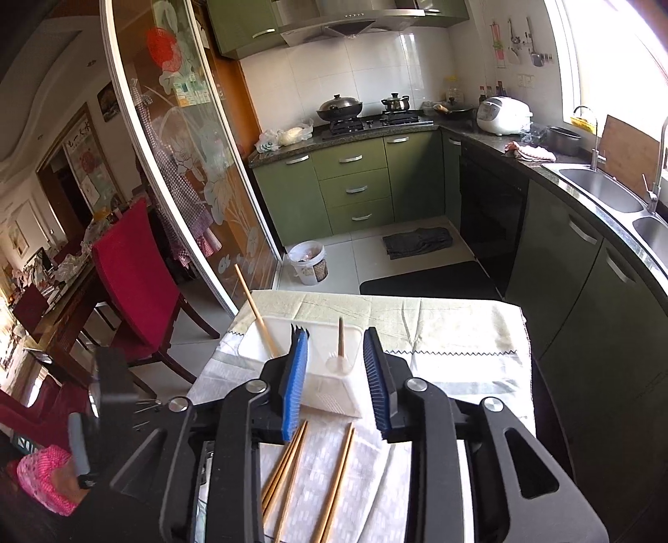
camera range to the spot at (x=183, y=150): 86.5 cm
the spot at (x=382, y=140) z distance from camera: 143.9 cm
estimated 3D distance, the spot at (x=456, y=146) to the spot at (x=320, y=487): 159.9 cm
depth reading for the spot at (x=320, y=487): 26.6 cm
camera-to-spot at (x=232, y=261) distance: 120.8 cm
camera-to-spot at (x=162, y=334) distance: 102.0 cm
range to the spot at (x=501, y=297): 115.6 cm
